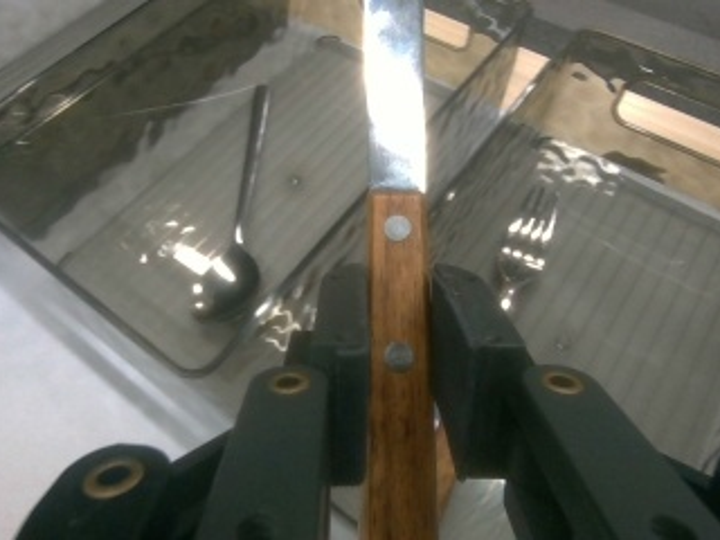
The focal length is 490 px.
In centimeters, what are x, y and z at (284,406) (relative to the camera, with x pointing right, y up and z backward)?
(-1.0, -1.7, -6.2)

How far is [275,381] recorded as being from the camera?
0.068 meters

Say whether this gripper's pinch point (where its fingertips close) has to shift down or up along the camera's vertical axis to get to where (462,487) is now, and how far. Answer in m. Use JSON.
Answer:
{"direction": "down", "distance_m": 0.090}

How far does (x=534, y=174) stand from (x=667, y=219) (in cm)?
8.0

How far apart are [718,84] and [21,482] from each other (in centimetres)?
38.3

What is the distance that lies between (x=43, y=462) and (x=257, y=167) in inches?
7.62

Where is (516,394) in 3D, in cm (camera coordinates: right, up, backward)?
(2.2, -1.8, -6.9)

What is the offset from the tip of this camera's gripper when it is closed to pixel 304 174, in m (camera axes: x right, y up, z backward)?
(-0.042, 0.066, -0.192)

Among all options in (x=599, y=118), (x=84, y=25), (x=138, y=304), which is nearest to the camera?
(x=138, y=304)

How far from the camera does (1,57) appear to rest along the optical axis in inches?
14.02

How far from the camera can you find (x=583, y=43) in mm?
264

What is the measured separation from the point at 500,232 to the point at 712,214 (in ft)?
0.412

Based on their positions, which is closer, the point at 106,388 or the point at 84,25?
the point at 106,388

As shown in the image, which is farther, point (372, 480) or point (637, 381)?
point (637, 381)

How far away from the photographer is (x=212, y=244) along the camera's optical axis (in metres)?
0.280

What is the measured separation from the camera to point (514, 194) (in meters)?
0.298

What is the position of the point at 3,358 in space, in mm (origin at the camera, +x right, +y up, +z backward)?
(-184, -46, -248)

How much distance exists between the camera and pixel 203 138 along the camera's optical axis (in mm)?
322

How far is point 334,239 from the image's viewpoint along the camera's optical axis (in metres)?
0.195

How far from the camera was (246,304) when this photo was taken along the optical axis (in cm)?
25.8

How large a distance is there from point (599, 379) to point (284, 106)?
0.255 meters

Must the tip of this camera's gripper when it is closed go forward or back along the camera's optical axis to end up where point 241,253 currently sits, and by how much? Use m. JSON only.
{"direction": "forward", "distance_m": 0.156}

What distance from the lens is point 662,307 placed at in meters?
0.260

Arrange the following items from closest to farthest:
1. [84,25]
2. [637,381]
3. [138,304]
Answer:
1. [637,381]
2. [138,304]
3. [84,25]

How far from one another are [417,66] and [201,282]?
0.196 meters

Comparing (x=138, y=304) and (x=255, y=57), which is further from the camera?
(x=255, y=57)

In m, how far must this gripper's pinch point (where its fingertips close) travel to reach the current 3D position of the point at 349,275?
0.021
